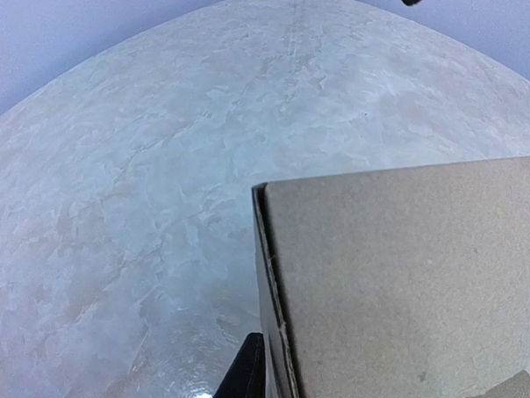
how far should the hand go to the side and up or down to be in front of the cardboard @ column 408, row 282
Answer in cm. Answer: Depth aside, aligning with the cardboard needs a move of 2 centimeters to the right and 4 centimeters up.
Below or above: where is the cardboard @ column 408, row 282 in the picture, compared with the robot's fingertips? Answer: The cardboard @ column 408, row 282 appears above the robot's fingertips in the picture.
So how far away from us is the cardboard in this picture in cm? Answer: The depth of the cardboard is 6 centimeters.
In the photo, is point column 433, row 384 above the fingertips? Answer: No.
